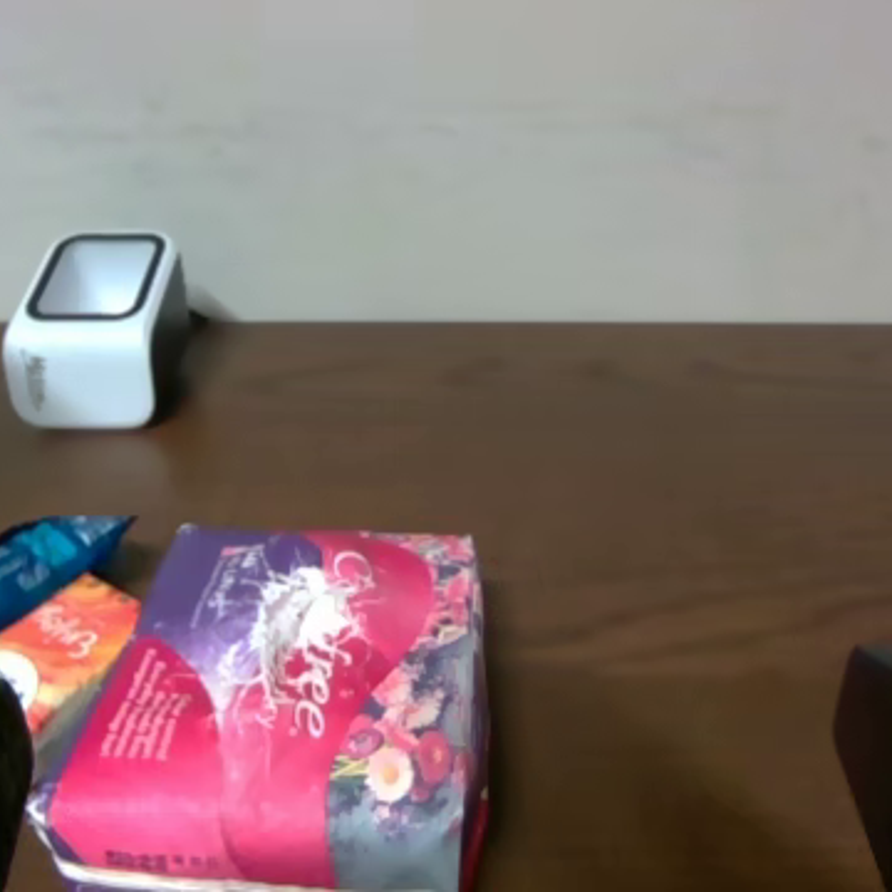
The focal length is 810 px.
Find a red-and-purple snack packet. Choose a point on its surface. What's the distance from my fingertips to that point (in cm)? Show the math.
Where the fingertips would meet: at (409, 738), depth ≈ 9.5 cm
Red-and-purple snack packet: at (273, 764), depth ≈ 21.8 cm
Forward = object depth − fingertip depth = 21.8 − 9.5 = 12.3 cm
Right of the fingertips ≈ -3.7 cm
Down from the fingertips ≈ 5.3 cm
Total distance = √(forward² + right² + down²) = √(12.3² + (-3.7)² + 5.3²) = 13.9 cm
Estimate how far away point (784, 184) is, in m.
0.527
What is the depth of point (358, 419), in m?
0.486
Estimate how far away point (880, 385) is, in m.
0.513
